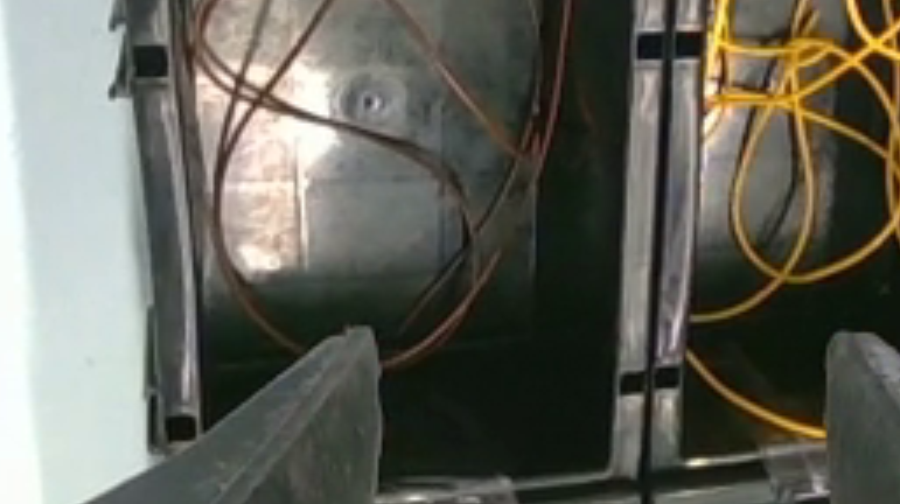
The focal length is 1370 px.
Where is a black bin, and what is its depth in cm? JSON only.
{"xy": [348, 215], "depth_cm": 39.6}
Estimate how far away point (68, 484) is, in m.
0.401
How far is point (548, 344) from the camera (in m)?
0.409
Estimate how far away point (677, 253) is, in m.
0.347
